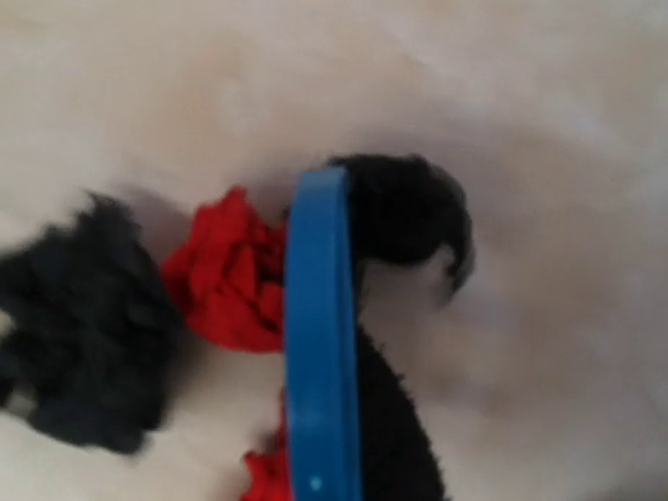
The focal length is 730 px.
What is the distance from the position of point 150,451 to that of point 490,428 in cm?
8.8

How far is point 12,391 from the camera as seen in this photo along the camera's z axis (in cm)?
16.9

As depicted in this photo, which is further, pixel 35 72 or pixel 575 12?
pixel 575 12

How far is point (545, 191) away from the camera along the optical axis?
196 millimetres

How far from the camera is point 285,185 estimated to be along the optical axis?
0.19 meters

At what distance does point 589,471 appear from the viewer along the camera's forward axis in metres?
0.19

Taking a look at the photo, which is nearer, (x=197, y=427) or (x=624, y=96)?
(x=197, y=427)

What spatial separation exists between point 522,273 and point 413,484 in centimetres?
7.0

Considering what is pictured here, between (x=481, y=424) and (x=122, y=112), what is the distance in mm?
124

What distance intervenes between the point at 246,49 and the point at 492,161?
72 millimetres

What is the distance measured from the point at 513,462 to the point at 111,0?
0.538 ft

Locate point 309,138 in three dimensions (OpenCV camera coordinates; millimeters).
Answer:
(-6, -29, 189)

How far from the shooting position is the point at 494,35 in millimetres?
198

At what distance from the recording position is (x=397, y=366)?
18.8 centimetres

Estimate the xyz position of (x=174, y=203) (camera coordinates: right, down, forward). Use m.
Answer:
(-0.041, -0.012, 0.184)

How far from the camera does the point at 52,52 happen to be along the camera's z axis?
182 millimetres

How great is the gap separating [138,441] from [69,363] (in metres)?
0.02

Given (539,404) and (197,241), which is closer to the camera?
(197,241)

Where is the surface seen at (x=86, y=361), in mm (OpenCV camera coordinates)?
(-55, 25, 156)

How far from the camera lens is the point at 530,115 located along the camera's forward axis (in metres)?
0.20

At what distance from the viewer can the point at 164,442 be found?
17.9 centimetres
